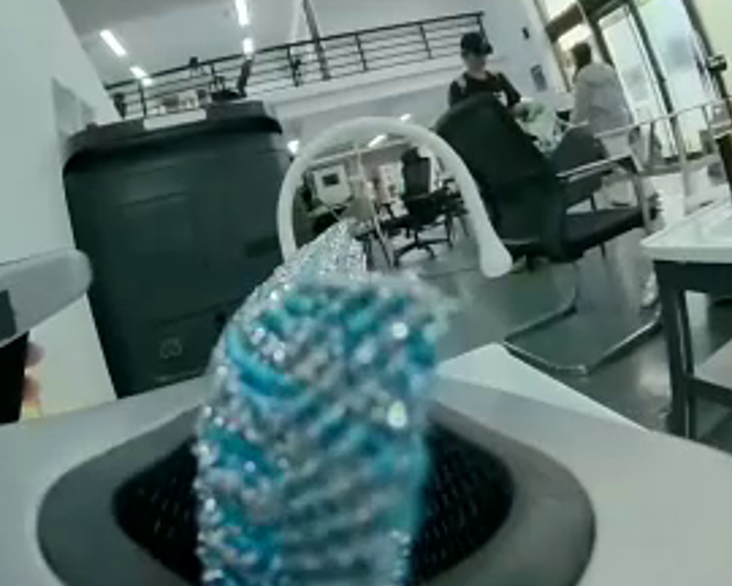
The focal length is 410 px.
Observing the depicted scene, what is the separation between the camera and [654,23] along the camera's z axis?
10.700ft

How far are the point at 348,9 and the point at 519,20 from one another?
97.39 inches

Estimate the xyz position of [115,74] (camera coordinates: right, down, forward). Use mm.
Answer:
(-3696, -3005, 4707)

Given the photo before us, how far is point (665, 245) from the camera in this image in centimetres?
80.8

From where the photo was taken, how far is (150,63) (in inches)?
190.44

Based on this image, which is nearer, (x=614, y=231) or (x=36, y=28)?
(x=36, y=28)

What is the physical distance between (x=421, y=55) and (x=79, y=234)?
5910 mm

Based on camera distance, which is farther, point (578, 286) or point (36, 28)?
point (578, 286)

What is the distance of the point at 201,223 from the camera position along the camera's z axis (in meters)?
0.807

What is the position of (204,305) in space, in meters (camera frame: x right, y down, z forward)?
(-0.331, 0.035, 0.825)

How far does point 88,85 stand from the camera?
2.414 meters

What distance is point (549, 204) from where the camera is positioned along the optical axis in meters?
1.251

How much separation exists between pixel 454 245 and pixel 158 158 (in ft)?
11.954

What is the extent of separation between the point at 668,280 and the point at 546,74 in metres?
5.134

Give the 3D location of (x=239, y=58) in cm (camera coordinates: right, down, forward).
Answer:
(-184.0, -334.6, 507.4)

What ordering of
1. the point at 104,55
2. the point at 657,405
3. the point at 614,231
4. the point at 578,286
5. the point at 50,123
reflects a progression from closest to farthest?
1. the point at 50,123
2. the point at 657,405
3. the point at 614,231
4. the point at 578,286
5. the point at 104,55

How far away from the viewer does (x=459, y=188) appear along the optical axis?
0.365 meters

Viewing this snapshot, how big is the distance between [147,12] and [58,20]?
2.957m

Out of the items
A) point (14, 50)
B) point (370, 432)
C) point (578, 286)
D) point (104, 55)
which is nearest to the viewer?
point (370, 432)

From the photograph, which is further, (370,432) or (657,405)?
(657,405)

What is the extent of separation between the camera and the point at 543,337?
1671 millimetres

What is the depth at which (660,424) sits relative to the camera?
101.1 centimetres

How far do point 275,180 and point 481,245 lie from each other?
0.631m
